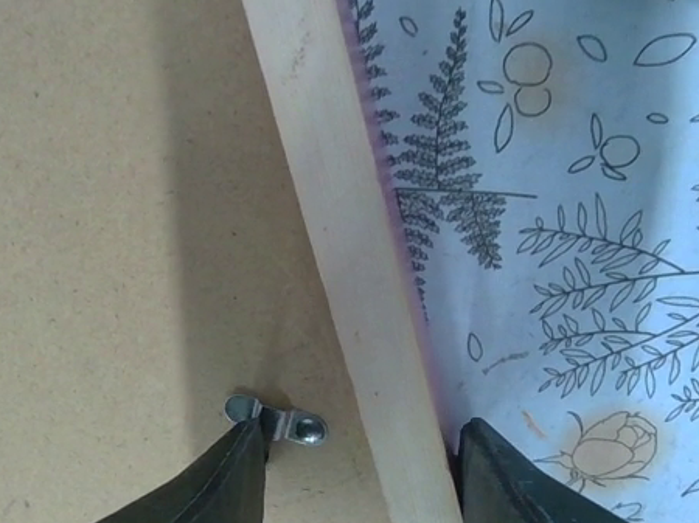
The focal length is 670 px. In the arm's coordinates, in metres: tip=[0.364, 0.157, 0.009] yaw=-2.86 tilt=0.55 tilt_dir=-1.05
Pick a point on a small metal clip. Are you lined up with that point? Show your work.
Small metal clip: at (292, 426)
Spot straight below the gripper: (362, 433)
Gap right in the picture: about -0.016 m
Gap up in the picture: about -0.001 m
Picture right, in the arm's axes = (cos(yaw), sin(yaw)) = (cos(-2.86), sin(-2.86)) = (-0.961, -0.278)
Picture up, in the arm's axes = (-sin(yaw), cos(yaw)) = (0.278, -0.961)
Move = gap right * picture right + gap up * picture up = -0.016 * (-0.961, -0.278) + (-0.001) * (0.278, -0.961) = (0.015, 0.005) m
Target = tip + move = (0.364, 0.157) + (0.015, 0.005) = (0.379, 0.162) m
Distance to move = sqrt(0.015^2 + 0.005^2) = 0.016 m
Lined up (within 0.02 m)? 0.016 < 0.02, so yes
